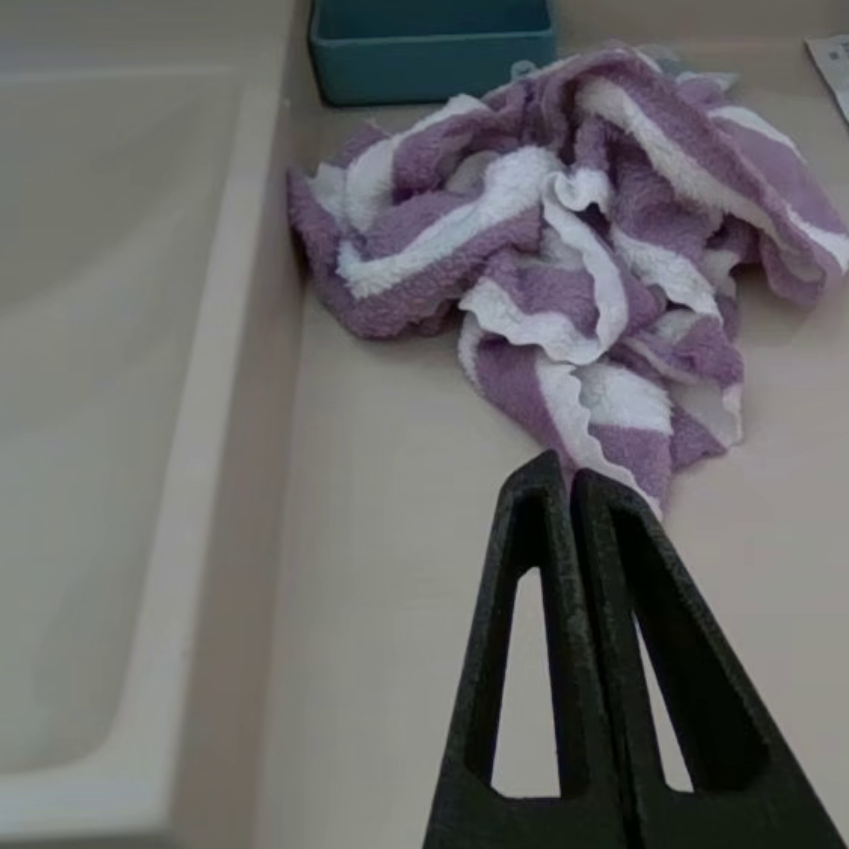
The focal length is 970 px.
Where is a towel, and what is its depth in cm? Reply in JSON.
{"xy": [558, 214], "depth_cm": 33.9}
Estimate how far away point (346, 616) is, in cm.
30.8
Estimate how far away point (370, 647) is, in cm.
30.1
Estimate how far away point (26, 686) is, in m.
0.33
